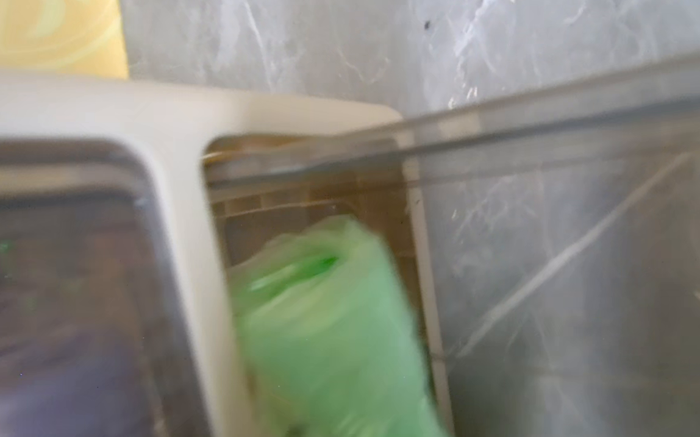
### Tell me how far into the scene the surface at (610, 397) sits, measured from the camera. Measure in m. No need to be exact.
0.11 m

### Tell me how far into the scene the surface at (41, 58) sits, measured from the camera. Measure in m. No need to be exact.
0.29 m

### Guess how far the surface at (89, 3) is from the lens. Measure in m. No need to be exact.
0.30 m

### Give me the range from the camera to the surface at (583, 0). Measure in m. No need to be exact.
0.10 m

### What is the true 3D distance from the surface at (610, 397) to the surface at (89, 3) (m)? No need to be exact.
0.35 m

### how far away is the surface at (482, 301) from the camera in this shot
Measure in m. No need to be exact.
0.13 m

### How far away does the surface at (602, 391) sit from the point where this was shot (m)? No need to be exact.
0.11 m

